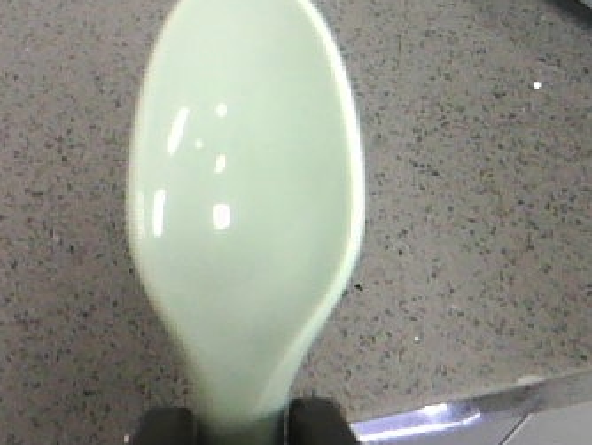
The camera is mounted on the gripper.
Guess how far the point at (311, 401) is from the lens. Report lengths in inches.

5 inches

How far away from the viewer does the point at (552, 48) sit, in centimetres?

39 centimetres

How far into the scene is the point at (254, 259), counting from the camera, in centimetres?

12 centimetres

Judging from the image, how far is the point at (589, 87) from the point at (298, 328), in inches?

12 inches

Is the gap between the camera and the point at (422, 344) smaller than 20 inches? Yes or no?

yes

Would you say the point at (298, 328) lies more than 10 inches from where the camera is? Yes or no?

no

